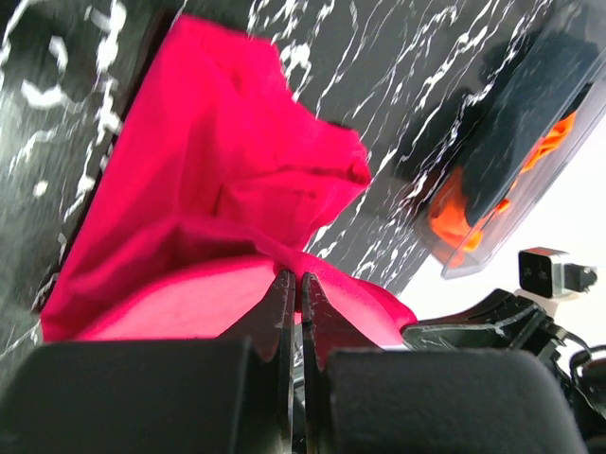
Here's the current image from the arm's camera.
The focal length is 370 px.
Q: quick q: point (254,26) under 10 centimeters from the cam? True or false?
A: False
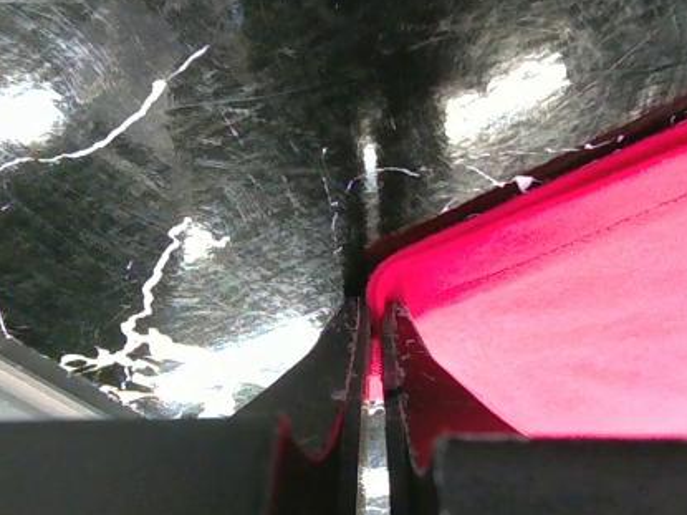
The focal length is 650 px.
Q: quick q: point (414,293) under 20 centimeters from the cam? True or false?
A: True
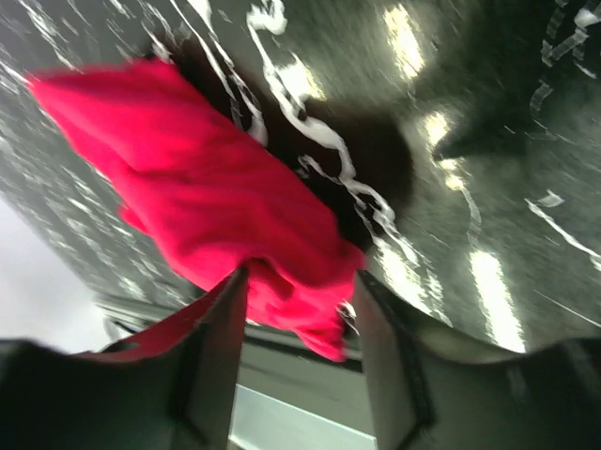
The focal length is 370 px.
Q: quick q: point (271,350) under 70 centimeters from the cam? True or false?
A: True
